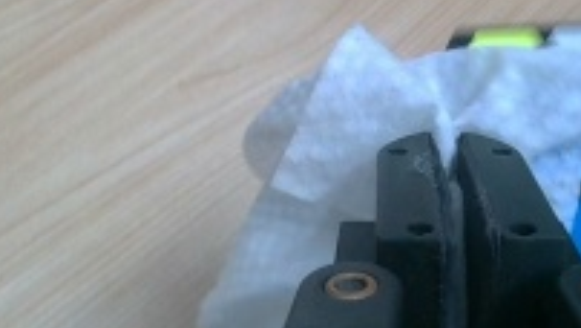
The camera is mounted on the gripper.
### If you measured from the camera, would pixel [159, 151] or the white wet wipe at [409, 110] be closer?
white wet wipe at [409, 110]

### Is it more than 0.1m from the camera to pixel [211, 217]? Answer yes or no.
yes

